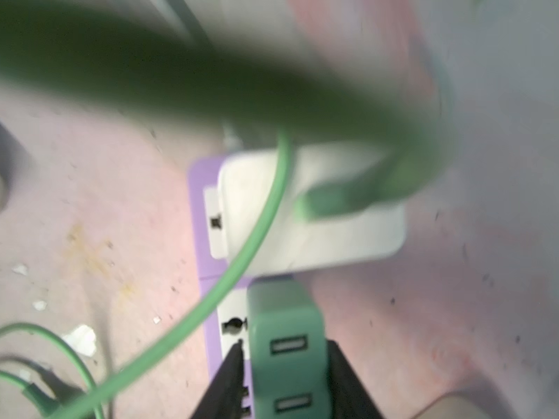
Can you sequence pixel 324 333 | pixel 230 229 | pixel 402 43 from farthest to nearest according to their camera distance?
pixel 402 43 → pixel 230 229 → pixel 324 333

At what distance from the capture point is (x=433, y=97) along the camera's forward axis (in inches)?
6.56

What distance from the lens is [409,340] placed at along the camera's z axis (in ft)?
0.52

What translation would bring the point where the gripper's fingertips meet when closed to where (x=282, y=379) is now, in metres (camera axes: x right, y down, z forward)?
(0.001, -0.003, -0.019)

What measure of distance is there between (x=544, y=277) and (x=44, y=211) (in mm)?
336

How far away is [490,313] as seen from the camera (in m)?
0.16

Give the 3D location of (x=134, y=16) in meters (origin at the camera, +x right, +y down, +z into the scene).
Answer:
(-0.092, -0.113, 0.151)

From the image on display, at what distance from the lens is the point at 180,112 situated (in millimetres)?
151

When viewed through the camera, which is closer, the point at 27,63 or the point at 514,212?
the point at 27,63

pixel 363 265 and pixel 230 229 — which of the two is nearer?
pixel 230 229

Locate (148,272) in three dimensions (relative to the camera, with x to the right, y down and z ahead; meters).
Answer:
(-0.082, 0.037, 0.146)

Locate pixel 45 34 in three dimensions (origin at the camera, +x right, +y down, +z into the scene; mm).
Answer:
(-142, -99, 145)

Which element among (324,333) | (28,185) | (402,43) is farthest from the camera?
(402,43)

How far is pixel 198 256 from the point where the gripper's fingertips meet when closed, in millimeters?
80

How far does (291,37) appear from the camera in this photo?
160mm

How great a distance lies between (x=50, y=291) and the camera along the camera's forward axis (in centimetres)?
14.1

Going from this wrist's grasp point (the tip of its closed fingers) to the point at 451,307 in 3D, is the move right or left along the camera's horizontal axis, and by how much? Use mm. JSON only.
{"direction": "right", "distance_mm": 118}

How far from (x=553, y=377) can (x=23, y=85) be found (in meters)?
0.40

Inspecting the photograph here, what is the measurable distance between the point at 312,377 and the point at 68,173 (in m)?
0.17

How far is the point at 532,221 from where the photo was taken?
16.8 centimetres

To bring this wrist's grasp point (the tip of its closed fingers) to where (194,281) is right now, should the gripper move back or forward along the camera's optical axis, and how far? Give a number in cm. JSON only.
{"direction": "forward", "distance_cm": 5.4}

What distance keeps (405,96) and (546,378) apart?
211mm

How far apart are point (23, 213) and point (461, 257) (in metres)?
0.28

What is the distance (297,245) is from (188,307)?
3.50 inches

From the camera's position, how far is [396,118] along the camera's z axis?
0.16 meters

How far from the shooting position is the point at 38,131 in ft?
0.47
